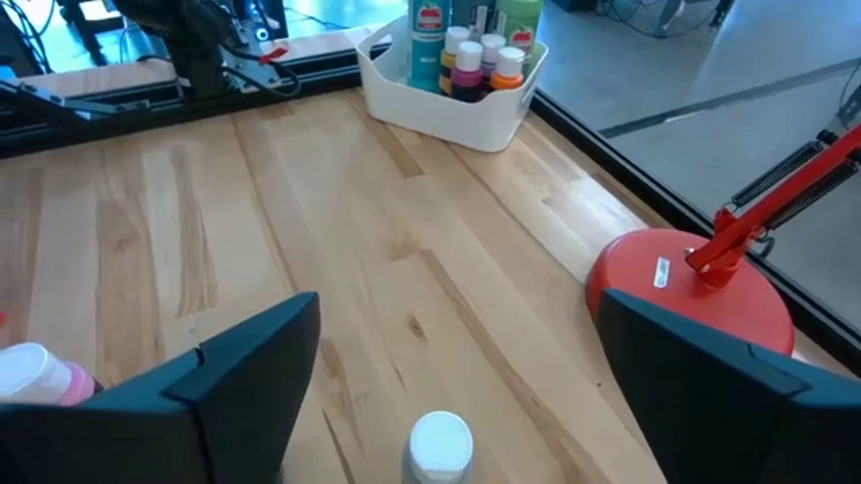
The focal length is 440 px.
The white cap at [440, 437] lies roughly 10.0 centimetres from the fingertips.
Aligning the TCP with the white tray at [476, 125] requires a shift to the right.
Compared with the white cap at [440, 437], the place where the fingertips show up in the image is higher.
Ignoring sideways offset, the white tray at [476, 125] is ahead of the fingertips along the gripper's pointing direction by 38.5 centimetres.
